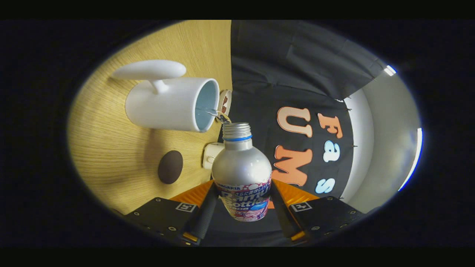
Q: For someone being photographed and looking back at this camera, is the white ceramic cup on their right or left?
A: Right.
Q: Suppose a robot must pull the white ceramic cup, not push it, so it ends up further off-centre in the image. Which side of the white ceramic cup should the gripper hold, right or left?
A: Left.
Q: Turn the image upside down: which of the white ceramic cup or the dark oval disc would now appear lower?
A: The white ceramic cup.
Q: In the OpenGL convention, where the camera looks down the negative z axis, which object has the more negative z value, the dark oval disc or the white ceramic cup?
A: The dark oval disc.
